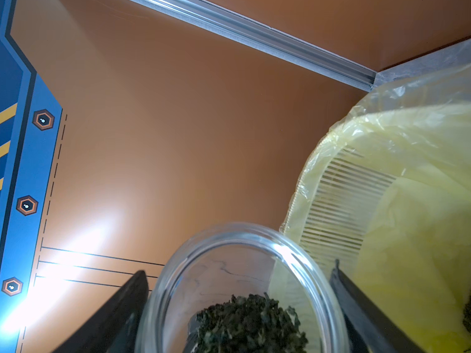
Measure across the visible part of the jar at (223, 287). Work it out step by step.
Real span ~ 7.1 cm
Endpoints: (154, 287), (330, 287)
Span in the image = 330 - 154 = 176 px
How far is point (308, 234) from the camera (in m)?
0.251
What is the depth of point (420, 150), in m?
0.142
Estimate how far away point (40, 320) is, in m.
0.540
